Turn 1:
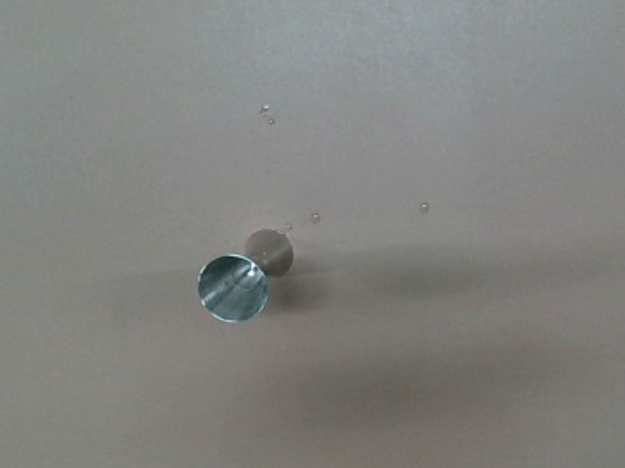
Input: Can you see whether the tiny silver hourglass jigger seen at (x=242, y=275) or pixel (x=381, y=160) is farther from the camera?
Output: pixel (x=381, y=160)
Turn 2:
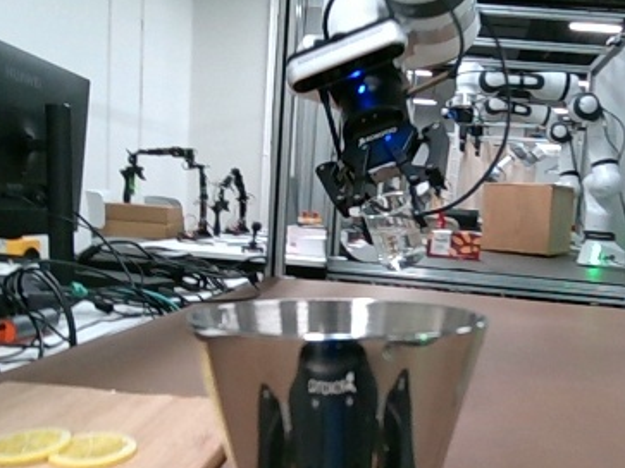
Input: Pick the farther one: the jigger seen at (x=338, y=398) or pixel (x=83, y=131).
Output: pixel (x=83, y=131)
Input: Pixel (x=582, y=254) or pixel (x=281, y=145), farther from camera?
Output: pixel (x=582, y=254)
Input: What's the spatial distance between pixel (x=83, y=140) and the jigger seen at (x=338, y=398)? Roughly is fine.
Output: roughly 147 cm
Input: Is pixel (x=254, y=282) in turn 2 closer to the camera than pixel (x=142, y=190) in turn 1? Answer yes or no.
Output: no
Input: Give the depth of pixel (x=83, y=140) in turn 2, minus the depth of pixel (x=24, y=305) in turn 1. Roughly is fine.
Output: 86 cm
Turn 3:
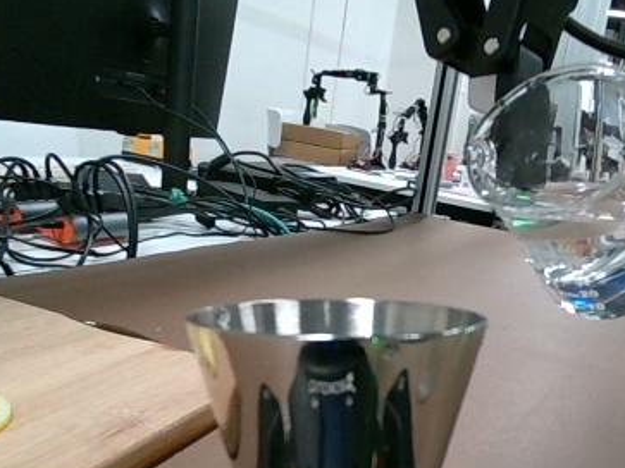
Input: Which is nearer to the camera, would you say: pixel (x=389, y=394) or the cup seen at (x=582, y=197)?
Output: pixel (x=389, y=394)
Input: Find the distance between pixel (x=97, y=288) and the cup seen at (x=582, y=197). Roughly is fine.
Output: roughly 47 cm
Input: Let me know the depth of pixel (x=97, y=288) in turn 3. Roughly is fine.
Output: roughly 60 cm
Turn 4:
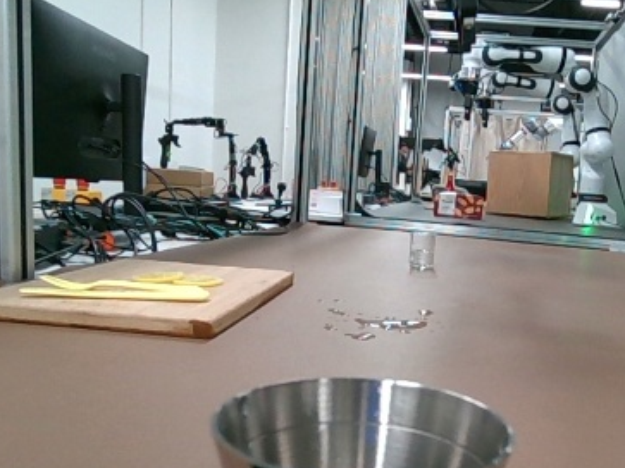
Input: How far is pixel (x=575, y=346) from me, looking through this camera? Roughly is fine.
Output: roughly 64 cm
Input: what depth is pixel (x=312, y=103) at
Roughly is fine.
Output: roughly 193 cm
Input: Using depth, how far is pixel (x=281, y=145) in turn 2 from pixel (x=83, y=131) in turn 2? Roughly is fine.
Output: roughly 43 cm
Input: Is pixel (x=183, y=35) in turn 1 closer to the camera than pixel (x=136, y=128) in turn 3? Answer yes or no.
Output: yes
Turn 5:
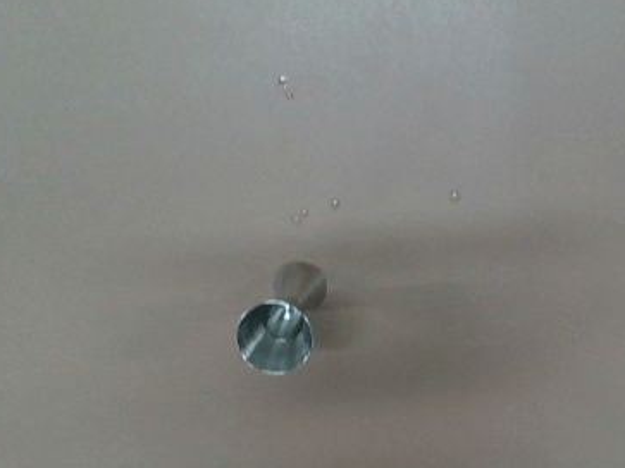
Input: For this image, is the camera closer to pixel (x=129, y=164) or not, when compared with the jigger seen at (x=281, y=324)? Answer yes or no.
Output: no
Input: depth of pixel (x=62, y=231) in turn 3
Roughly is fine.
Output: roughly 77 cm
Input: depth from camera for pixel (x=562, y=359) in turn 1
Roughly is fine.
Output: roughly 55 cm
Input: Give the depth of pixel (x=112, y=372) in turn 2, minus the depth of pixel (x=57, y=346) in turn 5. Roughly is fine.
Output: 20 cm
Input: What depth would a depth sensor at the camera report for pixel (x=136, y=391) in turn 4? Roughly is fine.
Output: roughly 46 cm
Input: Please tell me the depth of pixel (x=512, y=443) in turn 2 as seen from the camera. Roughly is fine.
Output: roughly 57 cm
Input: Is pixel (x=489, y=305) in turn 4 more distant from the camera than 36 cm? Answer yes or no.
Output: yes
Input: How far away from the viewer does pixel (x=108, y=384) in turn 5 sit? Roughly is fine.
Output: roughly 56 cm
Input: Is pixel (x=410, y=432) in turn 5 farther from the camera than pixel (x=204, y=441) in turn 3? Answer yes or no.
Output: yes
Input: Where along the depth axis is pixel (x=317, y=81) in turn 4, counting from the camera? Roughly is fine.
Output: roughly 196 cm
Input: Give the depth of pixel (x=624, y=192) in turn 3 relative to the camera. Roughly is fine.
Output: roughly 23 cm
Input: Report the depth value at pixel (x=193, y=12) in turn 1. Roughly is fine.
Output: roughly 55 cm
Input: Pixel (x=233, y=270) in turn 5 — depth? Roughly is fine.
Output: roughly 53 cm
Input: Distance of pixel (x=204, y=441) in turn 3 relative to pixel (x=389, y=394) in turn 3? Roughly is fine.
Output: roughly 28 cm
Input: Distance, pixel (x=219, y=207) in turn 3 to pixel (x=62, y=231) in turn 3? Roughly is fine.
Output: roughly 29 cm
